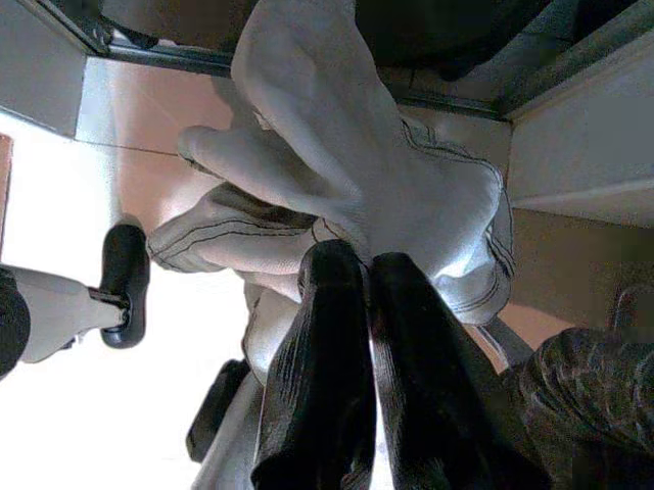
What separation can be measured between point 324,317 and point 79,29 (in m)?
0.686

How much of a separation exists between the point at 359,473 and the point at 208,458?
0.621 feet

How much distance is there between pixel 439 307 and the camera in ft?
0.238

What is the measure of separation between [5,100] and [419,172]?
0.546 meters

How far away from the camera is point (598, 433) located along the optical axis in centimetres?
23.6

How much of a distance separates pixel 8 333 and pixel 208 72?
45.2 centimetres

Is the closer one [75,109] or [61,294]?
[61,294]

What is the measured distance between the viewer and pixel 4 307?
0.325m

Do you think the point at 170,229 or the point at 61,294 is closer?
the point at 170,229

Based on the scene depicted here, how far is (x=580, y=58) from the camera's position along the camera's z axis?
1.656ft

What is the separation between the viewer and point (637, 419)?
202mm

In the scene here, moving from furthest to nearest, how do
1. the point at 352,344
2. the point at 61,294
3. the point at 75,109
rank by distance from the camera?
1. the point at 75,109
2. the point at 61,294
3. the point at 352,344

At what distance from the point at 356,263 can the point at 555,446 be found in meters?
0.249

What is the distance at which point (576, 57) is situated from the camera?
1.678ft

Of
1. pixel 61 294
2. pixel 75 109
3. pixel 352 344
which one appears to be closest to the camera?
pixel 352 344

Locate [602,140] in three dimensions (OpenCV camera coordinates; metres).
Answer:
(0.306, -0.111, 0.456)

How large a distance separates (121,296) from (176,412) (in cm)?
21.6

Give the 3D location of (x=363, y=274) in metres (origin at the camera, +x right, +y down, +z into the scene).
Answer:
(0.008, 0.008, 0.093)

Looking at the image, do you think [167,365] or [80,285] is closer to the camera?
[80,285]

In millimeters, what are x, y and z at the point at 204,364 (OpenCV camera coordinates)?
(-195, 199, 658)

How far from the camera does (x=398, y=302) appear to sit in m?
0.073

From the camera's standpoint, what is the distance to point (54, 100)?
567 mm

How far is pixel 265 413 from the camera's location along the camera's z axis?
63 millimetres
